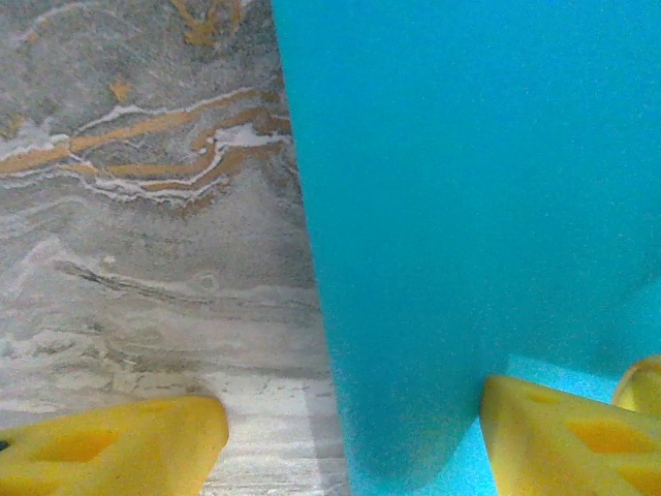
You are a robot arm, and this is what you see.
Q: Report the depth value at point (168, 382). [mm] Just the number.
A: 83
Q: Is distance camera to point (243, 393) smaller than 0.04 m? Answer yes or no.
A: No.
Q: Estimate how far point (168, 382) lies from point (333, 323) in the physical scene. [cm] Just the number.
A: 3.6
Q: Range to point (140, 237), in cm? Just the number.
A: 6.9
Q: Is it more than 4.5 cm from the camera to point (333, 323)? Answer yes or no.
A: Yes.
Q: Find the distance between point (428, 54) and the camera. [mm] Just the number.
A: 61
